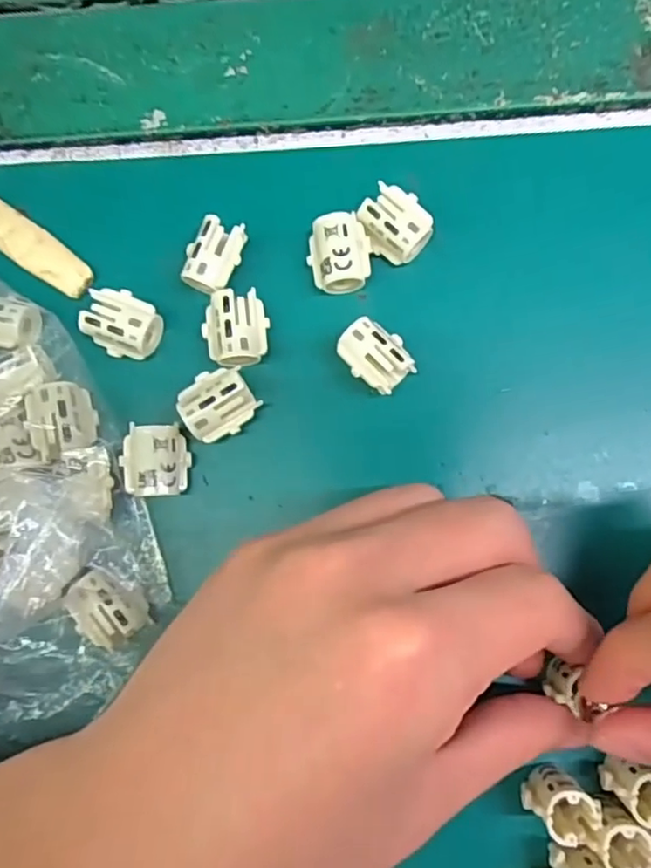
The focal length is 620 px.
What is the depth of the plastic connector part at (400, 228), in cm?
19.9
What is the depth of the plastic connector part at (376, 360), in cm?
19.5
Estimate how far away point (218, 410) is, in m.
0.186
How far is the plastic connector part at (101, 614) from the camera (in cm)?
18.6
